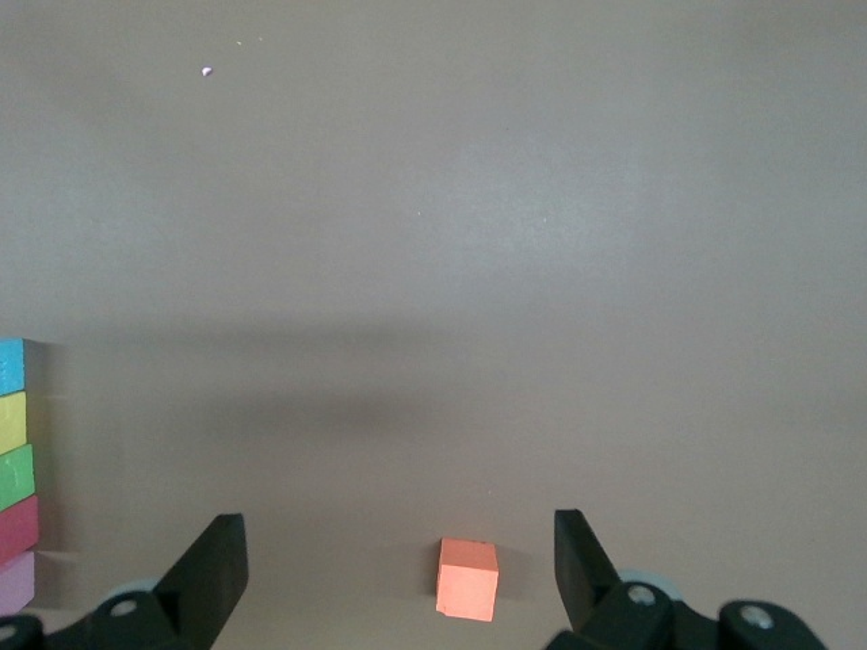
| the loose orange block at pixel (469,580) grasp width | 6.7 cm |
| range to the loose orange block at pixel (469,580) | 56.2 cm |
